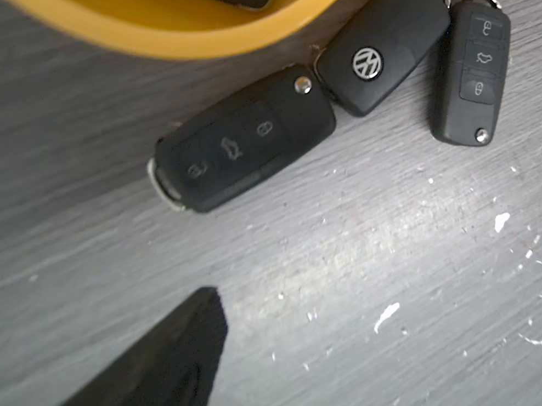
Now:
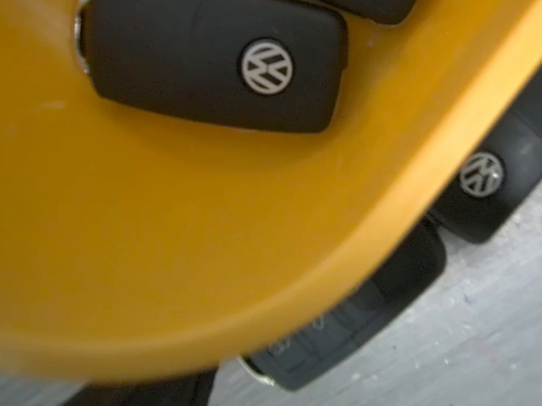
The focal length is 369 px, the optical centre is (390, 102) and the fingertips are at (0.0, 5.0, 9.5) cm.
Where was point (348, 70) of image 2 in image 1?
out of view
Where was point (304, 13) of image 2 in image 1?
out of view
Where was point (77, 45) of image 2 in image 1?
out of view
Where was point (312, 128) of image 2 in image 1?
[254, 4]
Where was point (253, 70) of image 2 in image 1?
out of view
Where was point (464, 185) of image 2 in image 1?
[355, 68]
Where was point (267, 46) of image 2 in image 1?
out of view
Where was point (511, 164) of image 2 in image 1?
[387, 59]
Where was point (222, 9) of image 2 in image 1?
out of view
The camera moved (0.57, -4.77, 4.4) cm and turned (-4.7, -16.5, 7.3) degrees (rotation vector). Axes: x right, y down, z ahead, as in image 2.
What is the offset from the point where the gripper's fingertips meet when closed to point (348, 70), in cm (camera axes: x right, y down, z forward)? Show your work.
Match in image 1: out of view, so can't triangulate
Depth ≈ 10.3 cm
Right of the camera = (x − centre x) × depth ÷ focal length = (348 − 390) × 10.3 ÷ 369 = -1.2 cm
Down from the camera = (y − centre y) × depth ÷ focal length = (70 − 102) × 10.3 ÷ 369 = -0.9 cm
Offset = (right, down, depth) − fingertips = (-1.2, -0.9, 10.3) − (0.0, 5.0, 9.5) = (-1.2, -5.9, 0.8) cm
If I closed now, would that point be between the fingertips? no
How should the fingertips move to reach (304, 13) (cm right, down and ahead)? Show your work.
Match in image 1: out of view, so can't triangulate
Depth ≈ 9.1 cm
Right of the camera = (x − centre x) × depth ÷ focal length = (304 − 390) × 9.1 ÷ 369 = -2.1 cm
Down from the camera = (y − centre y) × depth ÷ focal length = (13 − 102) × 9.1 ÷ 369 = -2.2 cm
Offset = (right, down, depth) − fingertips = (-2.1, -2.2, 9.1) − (0.0, 5.0, 9.5) = (-2.1, -7.2, -0.4) cm
If I closed now, would that point be between the fingertips? no
